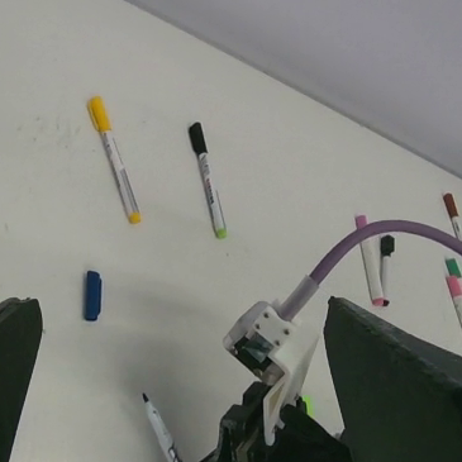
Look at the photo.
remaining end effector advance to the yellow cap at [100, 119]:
33.6 centimetres
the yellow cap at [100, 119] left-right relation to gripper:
left
